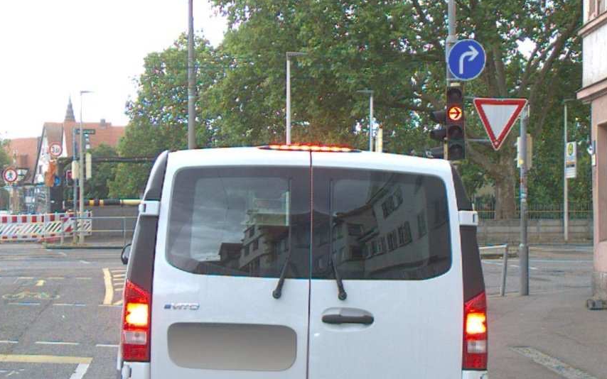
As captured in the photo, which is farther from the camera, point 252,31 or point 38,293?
point 252,31

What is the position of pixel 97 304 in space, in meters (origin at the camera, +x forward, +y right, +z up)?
(18.07, -3.29, -1.74)

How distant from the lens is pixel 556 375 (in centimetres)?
1105

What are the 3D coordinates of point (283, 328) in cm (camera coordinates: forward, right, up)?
(542, -9, -63)

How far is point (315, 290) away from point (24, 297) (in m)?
14.2

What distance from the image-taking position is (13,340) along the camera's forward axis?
13174mm

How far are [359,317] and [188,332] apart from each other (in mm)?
805

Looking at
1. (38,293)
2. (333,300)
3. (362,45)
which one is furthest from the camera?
(362,45)

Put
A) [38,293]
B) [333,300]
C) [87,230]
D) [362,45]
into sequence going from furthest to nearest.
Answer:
1. [362,45]
2. [87,230]
3. [38,293]
4. [333,300]

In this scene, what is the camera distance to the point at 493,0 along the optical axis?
4278 centimetres

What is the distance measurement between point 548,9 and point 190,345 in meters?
47.0

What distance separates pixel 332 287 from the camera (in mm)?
5447

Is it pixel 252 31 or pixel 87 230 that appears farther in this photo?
pixel 252 31

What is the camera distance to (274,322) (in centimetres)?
541

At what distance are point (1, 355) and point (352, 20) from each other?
35782 millimetres

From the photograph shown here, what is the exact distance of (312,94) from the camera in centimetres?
4471

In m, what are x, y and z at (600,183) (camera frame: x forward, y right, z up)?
(19.33, 4.91, 0.09)

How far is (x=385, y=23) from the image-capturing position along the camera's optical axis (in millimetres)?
42637

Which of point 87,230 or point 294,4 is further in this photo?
point 294,4

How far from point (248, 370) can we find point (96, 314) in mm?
11212

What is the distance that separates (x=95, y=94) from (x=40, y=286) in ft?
64.6

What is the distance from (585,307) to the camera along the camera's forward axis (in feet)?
57.7

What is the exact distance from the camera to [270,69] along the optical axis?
50.1 meters
